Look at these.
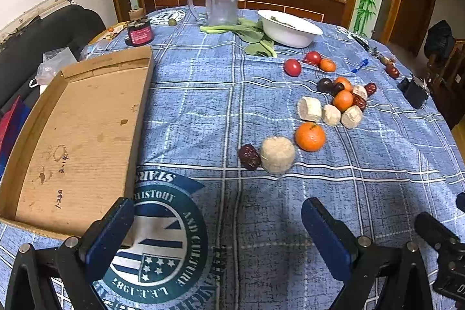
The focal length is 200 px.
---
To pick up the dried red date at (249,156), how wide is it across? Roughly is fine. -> Approximately 2 cm.
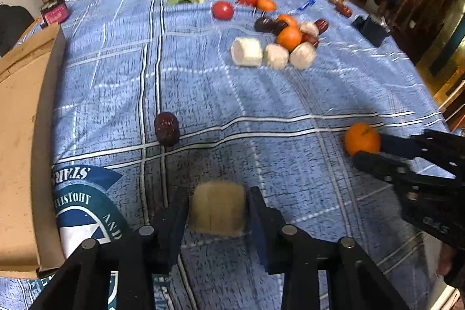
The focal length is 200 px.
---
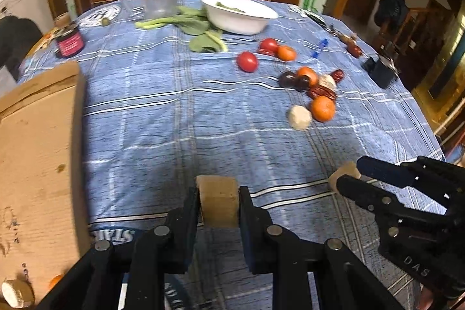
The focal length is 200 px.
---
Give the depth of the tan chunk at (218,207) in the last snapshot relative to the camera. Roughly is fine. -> Approximately 10 cm.
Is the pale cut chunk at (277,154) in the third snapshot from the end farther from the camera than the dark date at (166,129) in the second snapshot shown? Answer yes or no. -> Yes.
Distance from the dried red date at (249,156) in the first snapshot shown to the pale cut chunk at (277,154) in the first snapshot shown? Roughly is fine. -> Approximately 3 cm.
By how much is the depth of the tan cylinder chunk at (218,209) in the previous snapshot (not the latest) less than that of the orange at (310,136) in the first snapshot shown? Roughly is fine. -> 9 cm.
